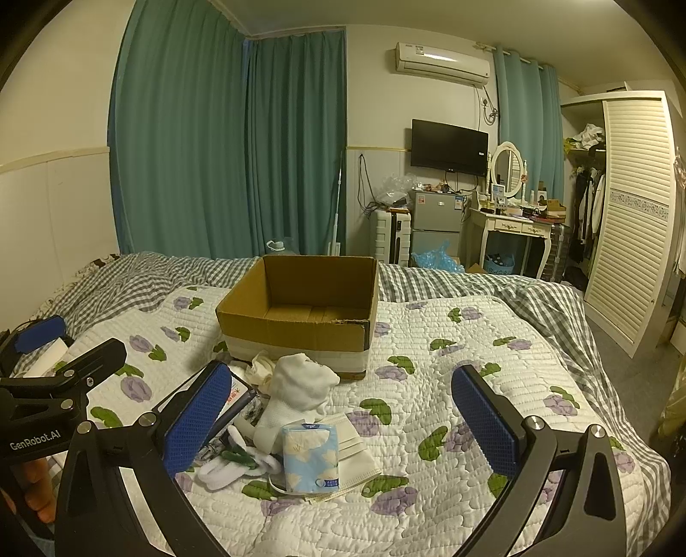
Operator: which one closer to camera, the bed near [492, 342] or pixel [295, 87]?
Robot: the bed near [492, 342]
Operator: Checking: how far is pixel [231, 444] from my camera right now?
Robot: approximately 23.1 cm
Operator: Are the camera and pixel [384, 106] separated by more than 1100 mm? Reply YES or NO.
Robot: YES
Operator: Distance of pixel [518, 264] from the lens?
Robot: approximately 223.0 cm
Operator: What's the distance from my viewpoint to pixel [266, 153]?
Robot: approximately 213.4 cm
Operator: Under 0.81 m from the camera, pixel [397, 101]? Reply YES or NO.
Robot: NO
